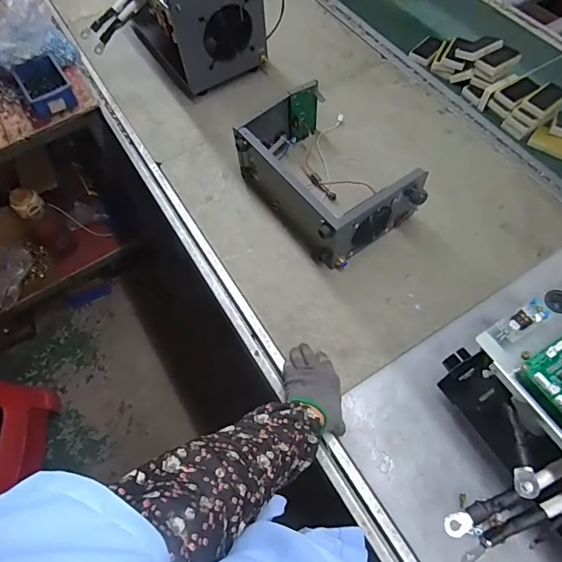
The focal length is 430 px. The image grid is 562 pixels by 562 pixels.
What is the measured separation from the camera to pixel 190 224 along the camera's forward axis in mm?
835

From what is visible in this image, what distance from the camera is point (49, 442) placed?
1355 millimetres

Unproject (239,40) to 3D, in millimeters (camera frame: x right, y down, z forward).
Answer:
(-90, -517, 928)

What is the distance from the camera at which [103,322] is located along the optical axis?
155.6 centimetres

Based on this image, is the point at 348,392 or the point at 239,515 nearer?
the point at 239,515

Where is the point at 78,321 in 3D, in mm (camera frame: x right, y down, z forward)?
(-738, 146, 1570)

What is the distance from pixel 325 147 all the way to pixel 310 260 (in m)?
0.27

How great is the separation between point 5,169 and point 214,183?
905mm

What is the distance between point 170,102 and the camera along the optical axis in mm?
969

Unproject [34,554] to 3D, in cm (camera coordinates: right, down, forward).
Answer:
(-11.2, 12.4, 19.6)

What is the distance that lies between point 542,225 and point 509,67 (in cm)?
36.3

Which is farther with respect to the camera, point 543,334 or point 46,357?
point 46,357

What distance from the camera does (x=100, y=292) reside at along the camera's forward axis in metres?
1.62

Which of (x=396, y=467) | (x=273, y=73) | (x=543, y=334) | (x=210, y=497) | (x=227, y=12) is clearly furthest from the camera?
(x=273, y=73)

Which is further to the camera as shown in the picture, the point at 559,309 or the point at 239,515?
the point at 559,309

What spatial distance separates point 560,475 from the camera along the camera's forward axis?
471mm

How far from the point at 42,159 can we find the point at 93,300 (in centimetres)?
55.7

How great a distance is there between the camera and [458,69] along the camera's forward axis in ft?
3.12

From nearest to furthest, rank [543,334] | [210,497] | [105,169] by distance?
[210,497], [543,334], [105,169]

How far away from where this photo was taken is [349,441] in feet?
2.08

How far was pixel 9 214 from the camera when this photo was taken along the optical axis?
124.0cm

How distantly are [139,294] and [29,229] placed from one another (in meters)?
0.38

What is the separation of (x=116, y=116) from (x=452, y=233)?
0.78 metres
